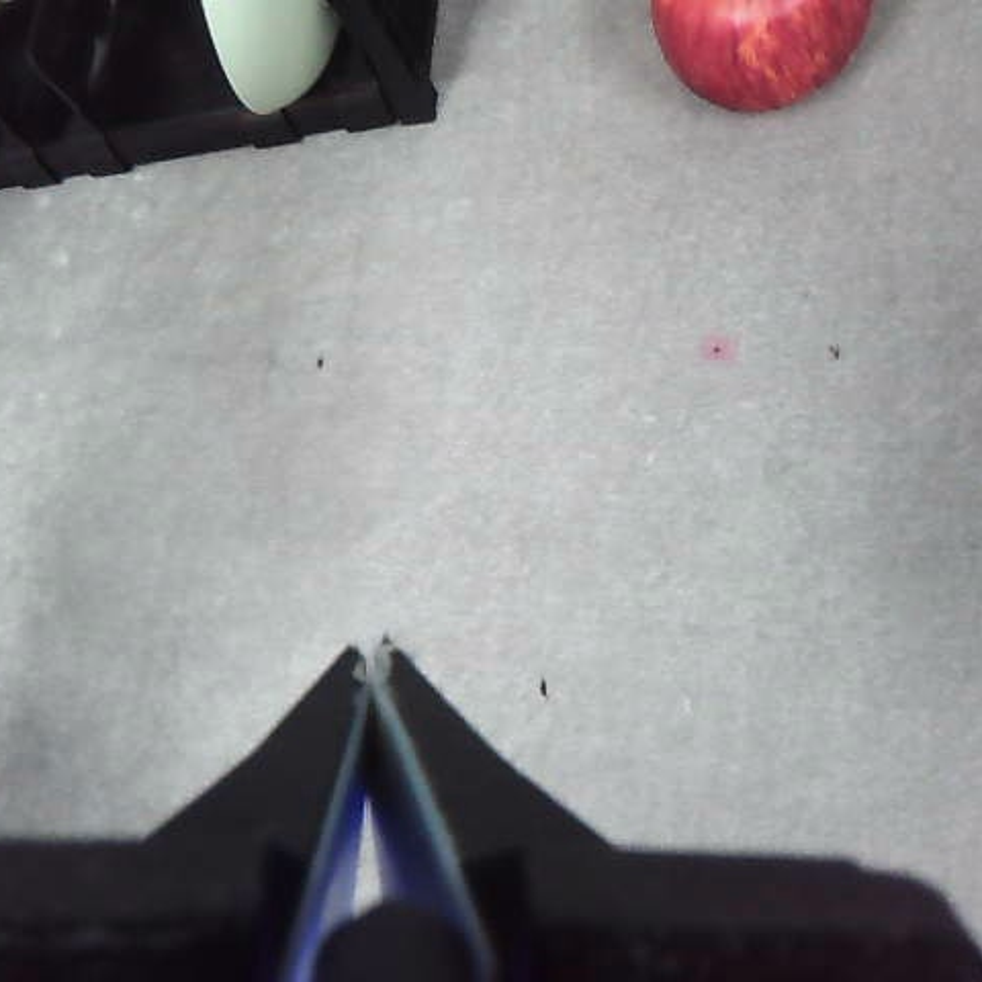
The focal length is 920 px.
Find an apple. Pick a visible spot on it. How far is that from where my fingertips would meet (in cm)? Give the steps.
Where the fingertips would meet: at (382, 665), depth ≈ 13.4 cm
Apple: at (749, 56), depth ≈ 30.1 cm
Ahead = object depth - fingertip depth = 30.1 - 13.4 = 16.7 cm
Right of the fingertips ≈ 11.9 cm
Down from the fingertips ≈ -16.6 cm
Total distance = √(ahead² + right² + down²) = √(16.7² + 11.9² + (-16.6)²) = 26.4 cm
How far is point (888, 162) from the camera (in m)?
0.321
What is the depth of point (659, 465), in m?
0.326
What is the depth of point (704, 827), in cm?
29.0
